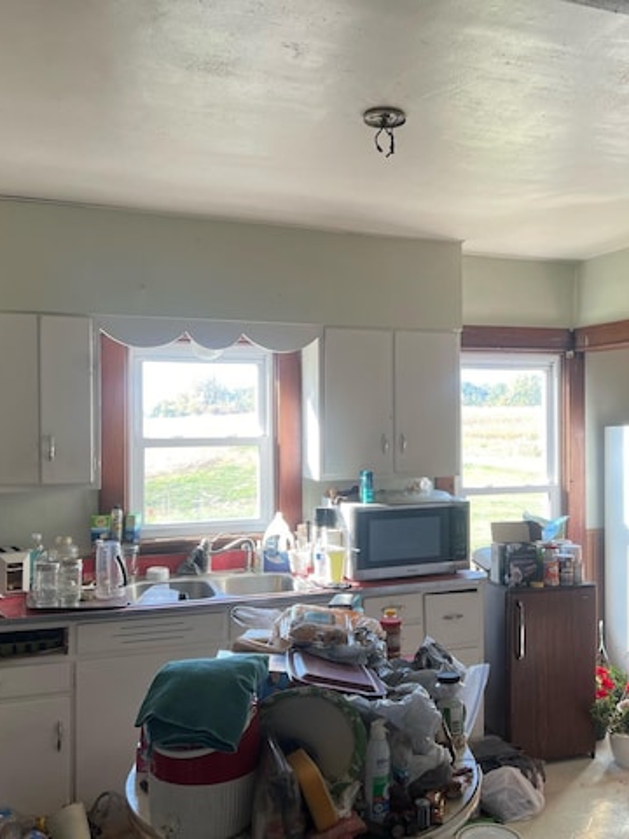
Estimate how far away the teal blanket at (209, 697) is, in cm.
163.4
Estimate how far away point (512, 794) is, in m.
3.389
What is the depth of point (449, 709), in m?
2.023
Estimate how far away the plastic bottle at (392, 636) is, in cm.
234.6
